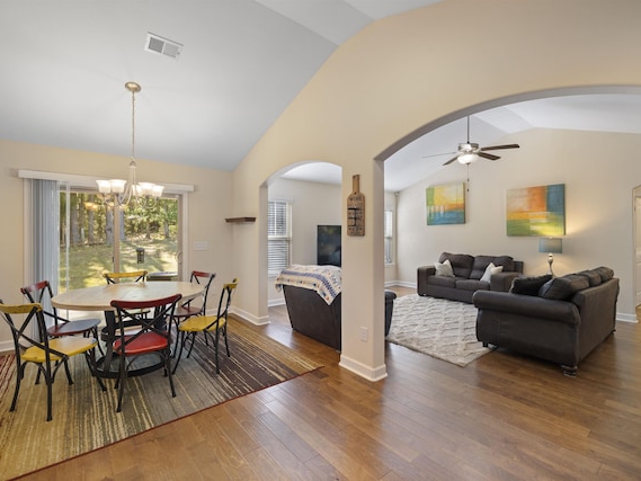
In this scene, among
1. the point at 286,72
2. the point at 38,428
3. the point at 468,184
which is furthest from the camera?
the point at 468,184

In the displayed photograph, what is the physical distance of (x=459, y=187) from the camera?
7255 mm

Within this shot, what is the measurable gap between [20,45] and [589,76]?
4241 mm

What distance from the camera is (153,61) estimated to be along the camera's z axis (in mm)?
2912

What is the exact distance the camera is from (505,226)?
21.5 ft

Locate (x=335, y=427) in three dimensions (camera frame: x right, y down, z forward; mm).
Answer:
(102, 1353, 2224)

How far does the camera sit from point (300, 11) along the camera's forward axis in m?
2.74

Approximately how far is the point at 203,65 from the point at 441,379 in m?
3.89

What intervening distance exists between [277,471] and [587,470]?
1815 millimetres

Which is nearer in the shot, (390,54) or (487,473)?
(487,473)

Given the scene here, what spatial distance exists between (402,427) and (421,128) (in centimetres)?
236

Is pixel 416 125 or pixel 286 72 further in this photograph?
pixel 286 72

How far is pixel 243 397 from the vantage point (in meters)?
2.64

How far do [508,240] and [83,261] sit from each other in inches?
297

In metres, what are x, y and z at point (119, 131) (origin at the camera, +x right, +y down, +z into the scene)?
(-2.55, -1.39, 3.81)

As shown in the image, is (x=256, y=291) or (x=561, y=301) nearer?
(x=561, y=301)

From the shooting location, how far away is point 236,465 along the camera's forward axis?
1.85 m

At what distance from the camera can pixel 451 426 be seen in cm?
225

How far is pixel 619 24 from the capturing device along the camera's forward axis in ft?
5.75

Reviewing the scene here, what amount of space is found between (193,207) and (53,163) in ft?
5.90

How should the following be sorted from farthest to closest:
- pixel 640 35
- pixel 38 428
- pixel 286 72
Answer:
pixel 286 72 > pixel 38 428 > pixel 640 35

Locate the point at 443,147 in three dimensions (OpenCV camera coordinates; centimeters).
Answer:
(247, -189, 629)

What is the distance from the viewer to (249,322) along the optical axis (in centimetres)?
480
